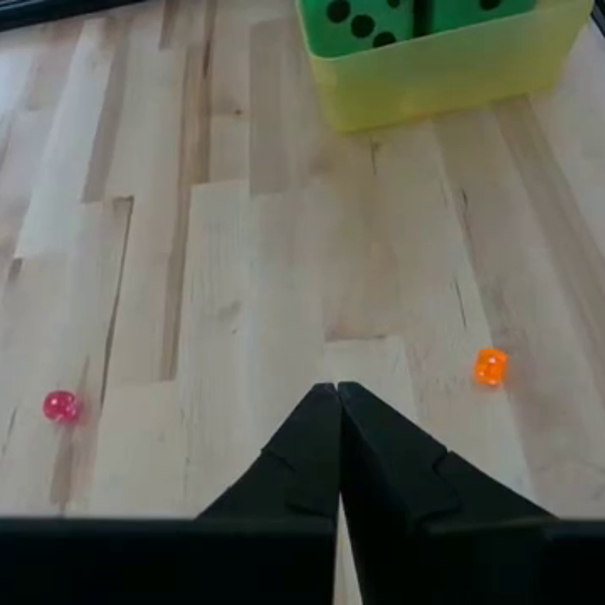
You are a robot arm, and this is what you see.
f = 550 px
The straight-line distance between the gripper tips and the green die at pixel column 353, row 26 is 34.1 centimetres.
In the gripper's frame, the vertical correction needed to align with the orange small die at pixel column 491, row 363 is 6.4 centimetres down.
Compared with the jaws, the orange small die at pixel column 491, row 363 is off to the right.
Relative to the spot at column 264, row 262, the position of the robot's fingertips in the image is lower.
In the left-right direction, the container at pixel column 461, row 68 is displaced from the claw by 10.3 centimetres right.
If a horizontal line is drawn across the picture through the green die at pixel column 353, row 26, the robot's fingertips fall below it.
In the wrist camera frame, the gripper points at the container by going up.
